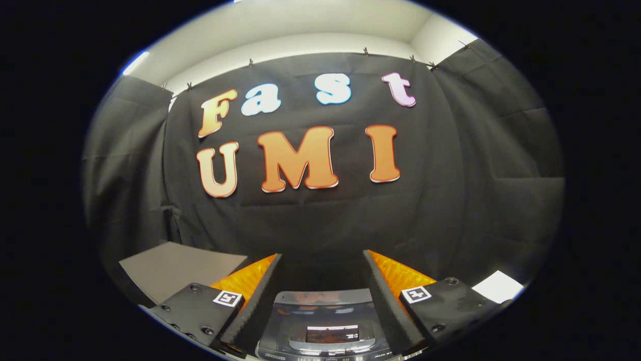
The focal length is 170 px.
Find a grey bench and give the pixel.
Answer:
(174,266)

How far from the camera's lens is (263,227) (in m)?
0.785

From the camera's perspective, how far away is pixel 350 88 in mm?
752

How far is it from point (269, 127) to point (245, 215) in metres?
0.534

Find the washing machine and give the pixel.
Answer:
(323, 331)

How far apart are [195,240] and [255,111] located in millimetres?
1022

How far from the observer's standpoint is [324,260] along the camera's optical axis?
2.566 ft

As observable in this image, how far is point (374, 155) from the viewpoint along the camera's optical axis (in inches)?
29.27

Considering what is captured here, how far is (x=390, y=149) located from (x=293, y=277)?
96.2 centimetres

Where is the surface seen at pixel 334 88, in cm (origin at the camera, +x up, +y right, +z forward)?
(56.6, 7.1, 75.7)

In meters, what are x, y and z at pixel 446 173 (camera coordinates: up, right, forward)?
(0.055, 0.718, 0.740)

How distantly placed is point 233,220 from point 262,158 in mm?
424

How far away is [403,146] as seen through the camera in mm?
741

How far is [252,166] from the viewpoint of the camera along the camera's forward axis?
770 mm

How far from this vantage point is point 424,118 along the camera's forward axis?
73.4 centimetres

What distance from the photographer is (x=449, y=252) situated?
2.565 feet
